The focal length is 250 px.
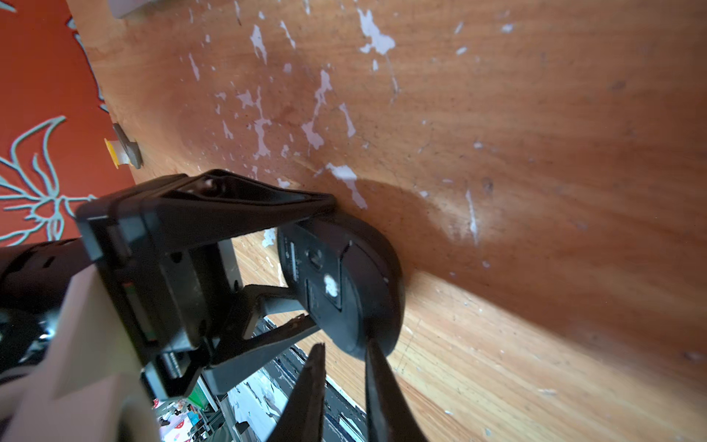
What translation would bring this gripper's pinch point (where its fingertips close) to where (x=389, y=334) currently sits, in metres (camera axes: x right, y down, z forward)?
(0.018, -0.002, 0.013)

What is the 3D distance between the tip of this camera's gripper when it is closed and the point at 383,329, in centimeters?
2.0

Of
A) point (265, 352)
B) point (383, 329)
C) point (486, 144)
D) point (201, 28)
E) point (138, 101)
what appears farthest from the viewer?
point (138, 101)

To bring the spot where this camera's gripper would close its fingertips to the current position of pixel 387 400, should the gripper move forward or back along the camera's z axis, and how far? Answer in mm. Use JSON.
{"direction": "back", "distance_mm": 29}

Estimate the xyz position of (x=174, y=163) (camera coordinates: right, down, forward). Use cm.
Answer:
(-22.5, -6.4, 32.5)

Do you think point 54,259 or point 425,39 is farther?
point 54,259

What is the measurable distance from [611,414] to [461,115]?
109 mm

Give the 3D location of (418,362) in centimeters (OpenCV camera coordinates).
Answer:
(4.1, 7.7, 14.0)

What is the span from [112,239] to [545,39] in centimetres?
16.9

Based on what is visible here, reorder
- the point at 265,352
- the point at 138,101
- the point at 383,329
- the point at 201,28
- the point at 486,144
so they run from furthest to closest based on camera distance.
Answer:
1. the point at 138,101
2. the point at 201,28
3. the point at 265,352
4. the point at 383,329
5. the point at 486,144

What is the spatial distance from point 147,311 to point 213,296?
35 millimetres

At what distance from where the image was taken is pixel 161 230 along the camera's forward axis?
0.105 metres

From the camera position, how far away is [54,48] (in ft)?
1.523

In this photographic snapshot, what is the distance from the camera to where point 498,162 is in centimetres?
8.3

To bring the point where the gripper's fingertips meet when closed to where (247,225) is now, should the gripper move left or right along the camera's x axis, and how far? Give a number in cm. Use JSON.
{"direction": "left", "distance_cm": 4.7}

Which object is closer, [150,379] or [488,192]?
[488,192]

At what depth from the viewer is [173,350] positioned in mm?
122

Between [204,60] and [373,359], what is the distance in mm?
219

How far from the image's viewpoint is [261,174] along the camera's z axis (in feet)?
0.611

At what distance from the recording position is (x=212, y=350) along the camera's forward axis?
0.144 metres

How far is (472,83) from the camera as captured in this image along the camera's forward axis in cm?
8.0

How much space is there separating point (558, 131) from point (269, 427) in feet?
1.969

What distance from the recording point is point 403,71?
0.306 ft

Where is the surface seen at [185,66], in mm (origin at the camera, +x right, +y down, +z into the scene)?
(-138, -119, 212)

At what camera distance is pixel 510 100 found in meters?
0.075

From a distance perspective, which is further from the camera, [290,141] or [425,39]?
[290,141]

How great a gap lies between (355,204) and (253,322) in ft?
0.326
